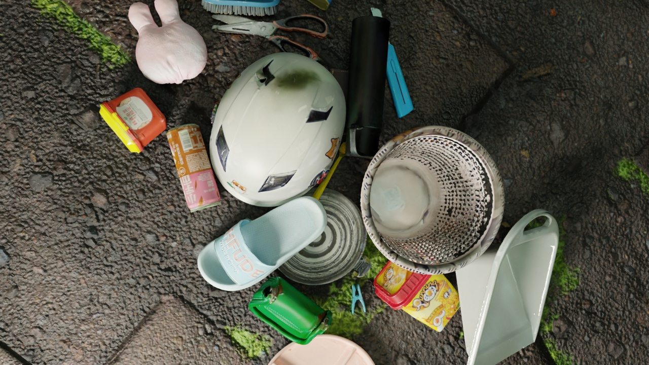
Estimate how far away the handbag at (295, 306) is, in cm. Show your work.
Edge pixels: (258, 288), (323, 333)
True span across the view ~ 13.5 cm
Span in pixels = sqrt((323 - 258)**2 + (333 - 288)**2) = 79 px
Focal length ~ 470 px
Depth = focal length * true span / span in pixels = 470 * 13.5 / 79 = 80.3 cm
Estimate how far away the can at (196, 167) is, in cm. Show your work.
Edge pixels: (180, 125), (205, 208)
True span across the view ~ 15.1 cm
Span in pixels = sqrt((205 - 180)**2 + (208 - 125)**2) = 87 px
Depth = focal length * true span / span in pixels = 470 * 15.1 / 87 = 81.6 cm
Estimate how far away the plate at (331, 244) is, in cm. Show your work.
Edge pixels: (348, 198), (299, 283)
True span across the view ~ 17.6 cm
Span in pixels = sqrt((348 - 299)**2 + (283 - 198)**2) = 98 px
Depth = focal length * true span / span in pixels = 470 * 17.6 / 98 = 84.4 cm
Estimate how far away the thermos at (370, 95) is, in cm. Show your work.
Edge pixels: (371, 16), (361, 157)
True span across the view ~ 25.0 cm
Span in pixels = sqrt((371 - 361)**2 + (157 - 16)**2) = 141 px
Depth = focal length * true span / span in pixels = 470 * 25.0 / 141 = 83.3 cm
